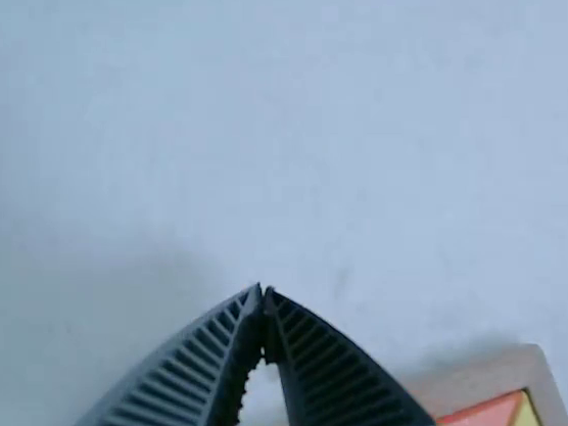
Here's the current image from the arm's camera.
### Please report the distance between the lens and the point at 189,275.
14.3 centimeters

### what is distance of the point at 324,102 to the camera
15.9 centimeters

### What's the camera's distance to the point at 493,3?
17.7 centimeters

